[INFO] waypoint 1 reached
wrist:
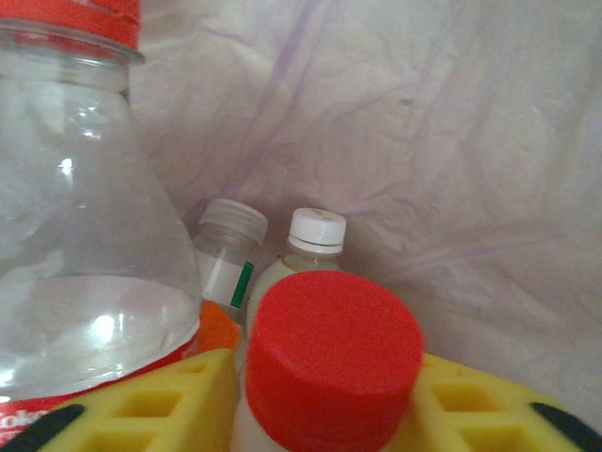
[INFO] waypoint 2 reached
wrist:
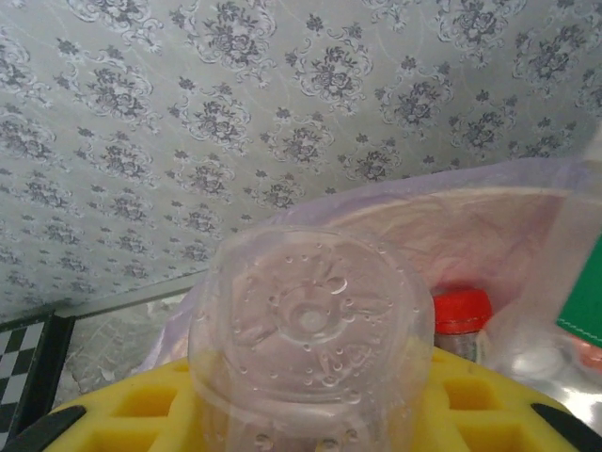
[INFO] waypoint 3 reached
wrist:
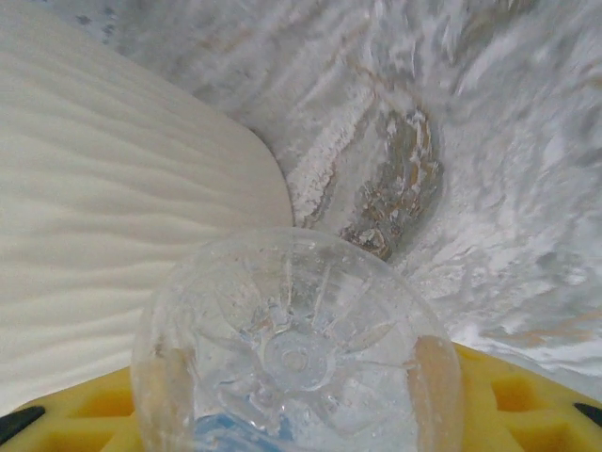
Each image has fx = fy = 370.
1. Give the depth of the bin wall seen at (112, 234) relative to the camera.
It's about 14.1 cm away.
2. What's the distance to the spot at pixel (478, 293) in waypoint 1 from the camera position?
It's about 23.7 cm away.
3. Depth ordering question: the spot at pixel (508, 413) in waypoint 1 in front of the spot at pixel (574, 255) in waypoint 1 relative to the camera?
yes
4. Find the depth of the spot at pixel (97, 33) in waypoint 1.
8.1 cm from the camera.
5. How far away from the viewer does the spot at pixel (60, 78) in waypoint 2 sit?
Somewhere near 29.3 cm.
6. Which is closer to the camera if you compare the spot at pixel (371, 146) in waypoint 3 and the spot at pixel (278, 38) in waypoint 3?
The spot at pixel (371, 146) in waypoint 3 sits closer.
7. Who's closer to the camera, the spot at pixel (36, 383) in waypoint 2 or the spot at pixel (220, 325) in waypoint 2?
The spot at pixel (220, 325) in waypoint 2 is nearer the lens.
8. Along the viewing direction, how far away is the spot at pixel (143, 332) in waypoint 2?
About 56.0 cm from the camera.
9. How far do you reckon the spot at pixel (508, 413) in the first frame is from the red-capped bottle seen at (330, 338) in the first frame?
Around 3.2 cm, point to point.
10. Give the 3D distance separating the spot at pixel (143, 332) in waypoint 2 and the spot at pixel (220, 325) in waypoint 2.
Straight line: 55.4 cm.
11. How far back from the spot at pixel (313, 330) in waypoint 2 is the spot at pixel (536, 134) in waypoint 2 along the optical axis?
30.6 cm more distance.
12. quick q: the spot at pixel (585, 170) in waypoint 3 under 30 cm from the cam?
yes
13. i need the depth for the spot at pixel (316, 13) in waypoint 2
Looks like 26.4 cm.
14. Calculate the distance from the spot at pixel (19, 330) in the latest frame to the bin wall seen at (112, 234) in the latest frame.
4.3 cm
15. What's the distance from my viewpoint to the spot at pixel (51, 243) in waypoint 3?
12.2 cm, roughly.
